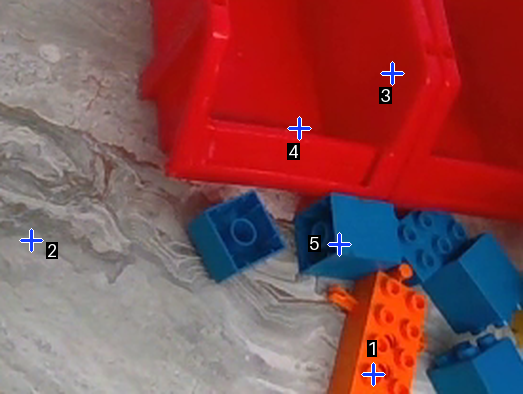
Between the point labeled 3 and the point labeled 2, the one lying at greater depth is the point labeled 3.
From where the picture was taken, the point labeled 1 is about 35.6 centimeters away.
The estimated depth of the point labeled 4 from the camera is 41.2 centimeters.
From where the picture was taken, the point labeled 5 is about 35.9 centimeters away.
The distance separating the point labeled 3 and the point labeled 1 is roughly 14.4 centimeters.
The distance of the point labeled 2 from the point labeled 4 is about 16.5 centimeters.
